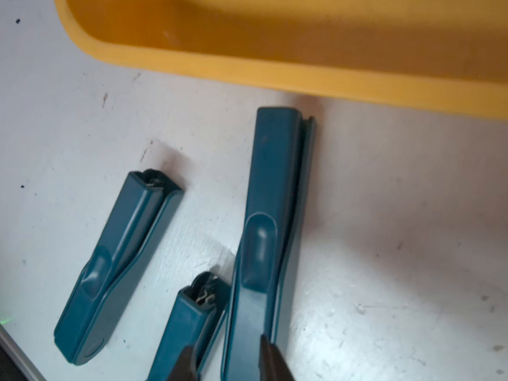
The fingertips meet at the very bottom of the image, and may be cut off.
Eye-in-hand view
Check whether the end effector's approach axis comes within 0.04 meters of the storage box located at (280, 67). no
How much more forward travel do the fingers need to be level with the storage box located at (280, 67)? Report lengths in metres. 0.043 meters more.
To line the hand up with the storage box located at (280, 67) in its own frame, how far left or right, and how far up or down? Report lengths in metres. Go 0.014 meters right and 0.078 meters up.
